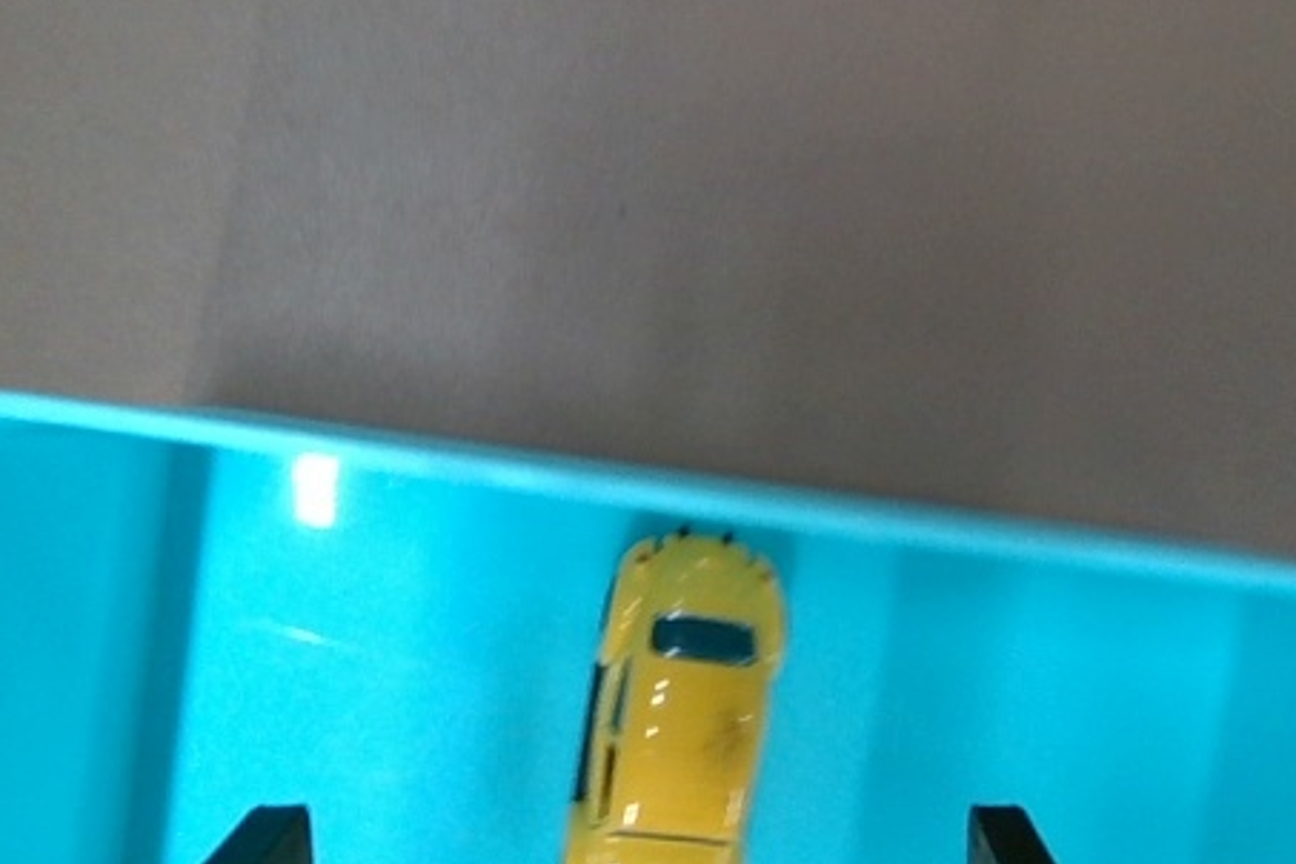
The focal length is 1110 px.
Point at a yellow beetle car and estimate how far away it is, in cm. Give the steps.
Pixel: (693, 625)
Edge pixels: (588, 721), (760, 750)
Span in pixels = √((760 − 588)² + (750 − 721)²) = 174 px
Physical span ≈ 4.3 cm
Distance = focal length × physical span ÷ span in pixels = 1110 × 4.3 ÷ 174 = 27.4 cm
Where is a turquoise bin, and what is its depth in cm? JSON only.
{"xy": [167, 622], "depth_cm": 27.8}
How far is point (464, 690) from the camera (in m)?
0.293
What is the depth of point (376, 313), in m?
0.283
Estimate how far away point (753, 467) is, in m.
0.300
